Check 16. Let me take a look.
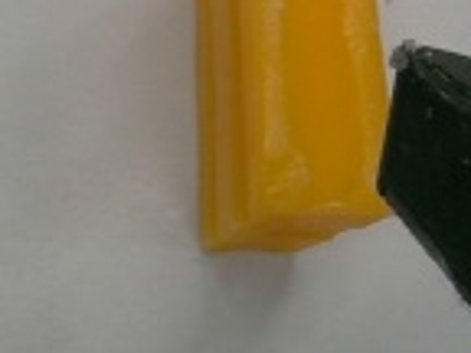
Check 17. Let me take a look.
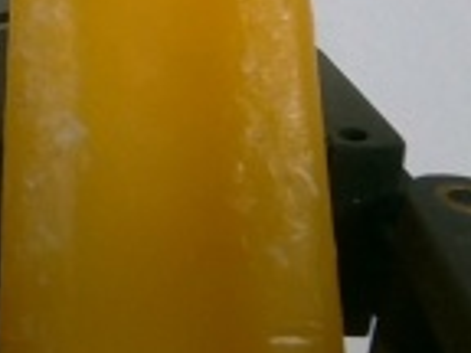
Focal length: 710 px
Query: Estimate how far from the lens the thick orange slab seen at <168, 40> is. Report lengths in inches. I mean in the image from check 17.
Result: 3.0
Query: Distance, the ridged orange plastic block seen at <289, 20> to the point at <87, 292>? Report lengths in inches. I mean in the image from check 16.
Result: 3.8
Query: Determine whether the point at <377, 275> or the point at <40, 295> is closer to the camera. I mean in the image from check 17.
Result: point at <40, 295>
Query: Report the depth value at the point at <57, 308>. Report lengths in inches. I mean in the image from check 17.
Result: 2.7
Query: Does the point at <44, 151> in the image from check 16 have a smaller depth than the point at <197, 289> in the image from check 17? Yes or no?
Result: no
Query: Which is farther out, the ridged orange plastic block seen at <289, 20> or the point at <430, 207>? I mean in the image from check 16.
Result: ridged orange plastic block seen at <289, 20>
